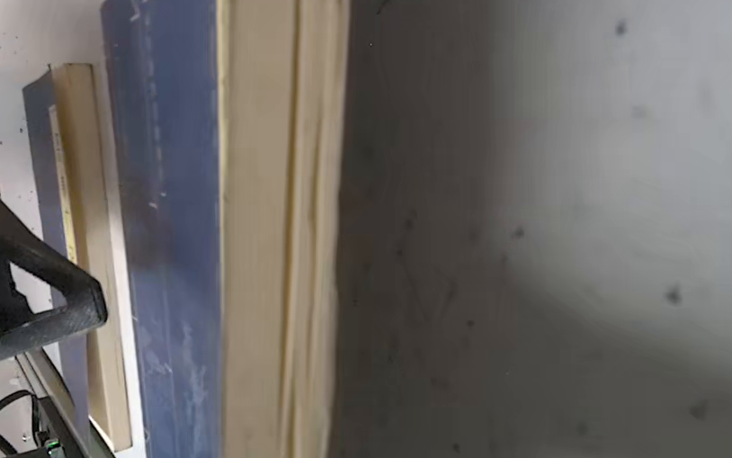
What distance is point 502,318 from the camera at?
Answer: 4.2 inches.
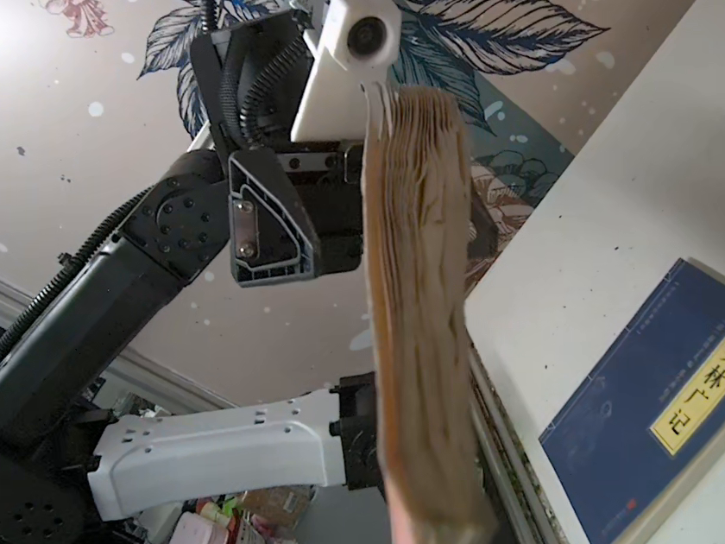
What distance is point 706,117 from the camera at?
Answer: 20.3 inches.
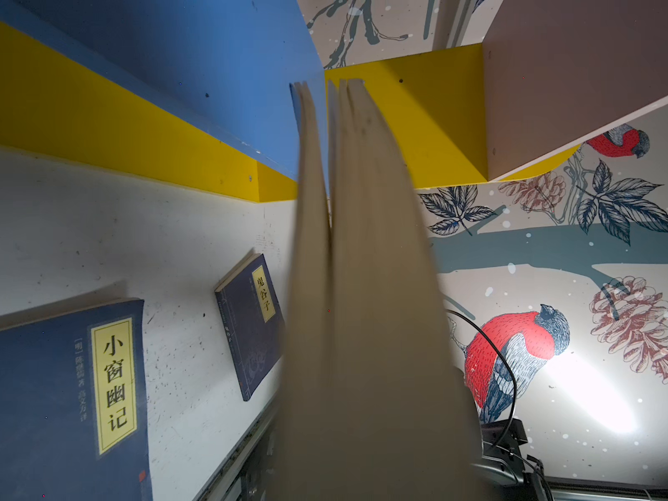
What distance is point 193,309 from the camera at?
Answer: 13.5 inches.
